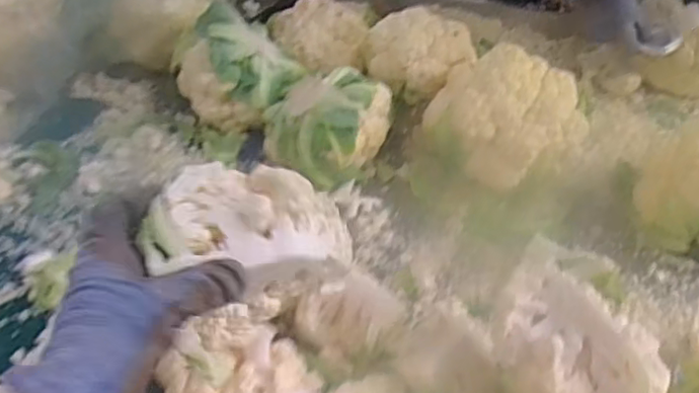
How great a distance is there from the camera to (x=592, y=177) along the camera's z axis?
84.3cm

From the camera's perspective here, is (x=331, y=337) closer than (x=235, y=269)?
No

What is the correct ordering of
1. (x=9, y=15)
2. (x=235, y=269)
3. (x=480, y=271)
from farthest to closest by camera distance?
(x=9, y=15) > (x=480, y=271) > (x=235, y=269)

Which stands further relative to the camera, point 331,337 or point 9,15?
point 9,15

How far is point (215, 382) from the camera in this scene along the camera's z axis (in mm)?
504

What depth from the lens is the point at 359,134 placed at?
0.743 metres

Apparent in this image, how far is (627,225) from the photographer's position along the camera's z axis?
77.3 cm

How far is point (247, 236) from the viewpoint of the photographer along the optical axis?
38.0 centimetres

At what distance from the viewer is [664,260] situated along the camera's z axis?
736mm

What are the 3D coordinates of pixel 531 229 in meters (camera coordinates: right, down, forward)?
(0.208, 0.038, 0.738)

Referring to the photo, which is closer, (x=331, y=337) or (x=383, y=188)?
(x=331, y=337)

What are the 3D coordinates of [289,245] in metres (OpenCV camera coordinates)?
(-0.036, 0.030, 0.389)

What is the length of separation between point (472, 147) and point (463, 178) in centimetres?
6.3

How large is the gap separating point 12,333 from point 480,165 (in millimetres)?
518

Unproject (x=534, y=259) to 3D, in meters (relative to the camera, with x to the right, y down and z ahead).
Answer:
(0.140, 0.048, 0.487)

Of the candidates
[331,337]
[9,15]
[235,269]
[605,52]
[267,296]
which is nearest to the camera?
[235,269]

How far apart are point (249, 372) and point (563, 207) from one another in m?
0.466

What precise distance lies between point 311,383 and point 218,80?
0.421 metres

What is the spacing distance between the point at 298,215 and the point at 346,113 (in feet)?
1.148

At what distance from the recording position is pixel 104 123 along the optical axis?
0.838 metres

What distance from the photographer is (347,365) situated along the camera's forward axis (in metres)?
0.563

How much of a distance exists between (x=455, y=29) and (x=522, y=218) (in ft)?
0.886

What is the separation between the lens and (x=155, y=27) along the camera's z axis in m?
0.859
